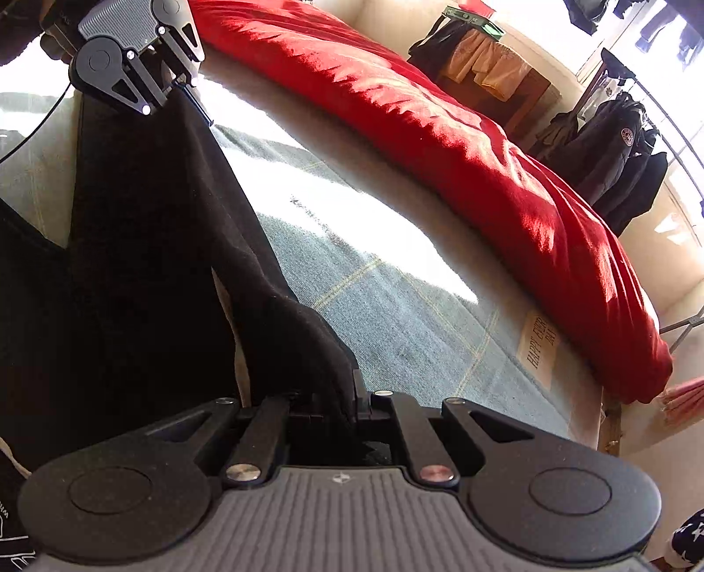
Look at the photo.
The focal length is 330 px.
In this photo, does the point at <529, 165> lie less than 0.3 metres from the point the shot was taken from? No.
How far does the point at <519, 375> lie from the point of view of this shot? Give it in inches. Seen from the camera, the point at <519, 375> lies at a depth of 14.3 inches.
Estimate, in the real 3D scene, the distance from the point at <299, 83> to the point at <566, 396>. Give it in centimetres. The real-world distance between the point at <299, 83> and the point at <566, 396> is approximately 67.9 centimetres.
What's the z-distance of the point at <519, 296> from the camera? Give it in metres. Relative to the camera, the point at <519, 296> sits at a depth of 0.459 metres.
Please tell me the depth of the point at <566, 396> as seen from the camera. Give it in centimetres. The camera is separated from the point at <566, 396> by 39.1 centimetres.
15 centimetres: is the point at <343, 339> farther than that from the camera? Yes.
